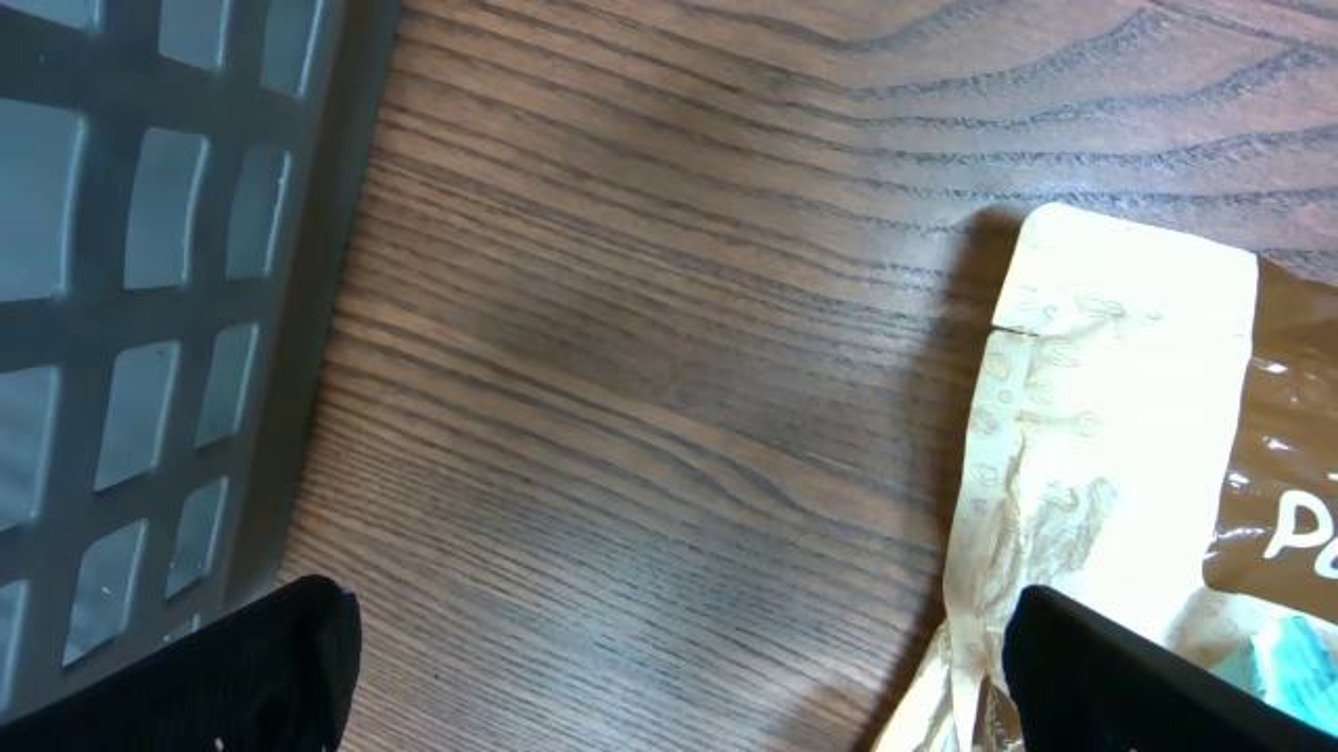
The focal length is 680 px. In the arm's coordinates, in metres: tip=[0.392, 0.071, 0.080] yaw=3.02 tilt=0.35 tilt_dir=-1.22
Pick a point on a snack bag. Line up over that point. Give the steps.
Snack bag: at (1150, 494)
Going straight down, the gripper lands at: (722, 461)
Offset right in the picture ~ 0.082 m
Offset up in the picture ~ 0.010 m, ignoring height (the point only appears below the landing spot because of the viewpoint)
Picture right, in the arm's axes = (cos(yaw), sin(yaw)) = (cos(3.02), sin(3.02)) = (-0.993, 0.121)
Picture up, in the arm's axes = (-sin(yaw), cos(yaw)) = (-0.121, -0.993)
Move = offset right * picture right + offset up * picture up = 0.082 * (-0.993, 0.121) + 0.010 * (-0.121, -0.993) = (-0.083, 0.000) m
New position = tip + move = (0.392, 0.071) + (-0.083, 0.000) = (0.309, 0.071) m
Length of the move = sqrt((-0.083)**2 + 0.000**2) = 0.083 m
Already lined up (within 0.02 m)? 0.083 >= 0.02, so no
